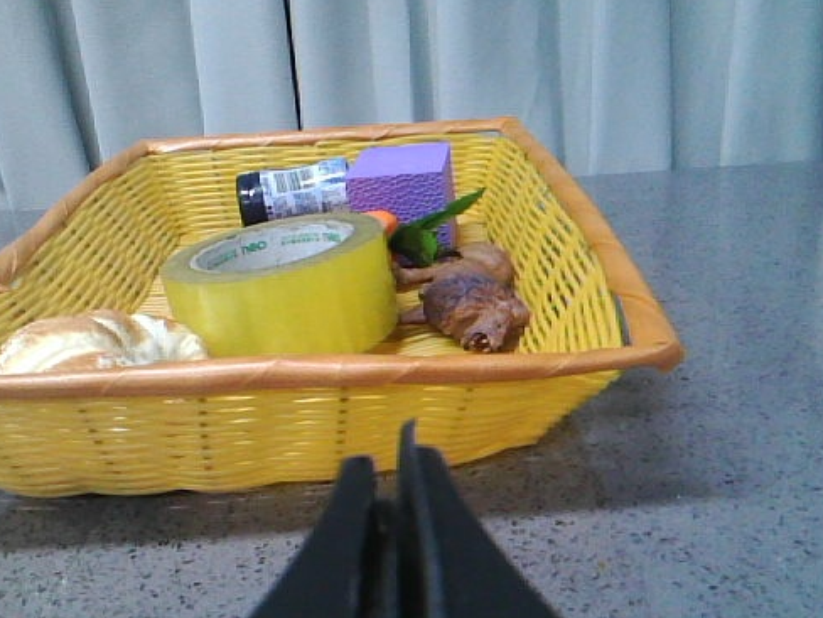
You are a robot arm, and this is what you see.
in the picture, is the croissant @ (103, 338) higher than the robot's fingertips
yes
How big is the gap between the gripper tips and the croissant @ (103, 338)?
0.231 meters
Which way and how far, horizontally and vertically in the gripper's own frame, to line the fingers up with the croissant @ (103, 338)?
left by 0.110 meters / down by 0.059 meters
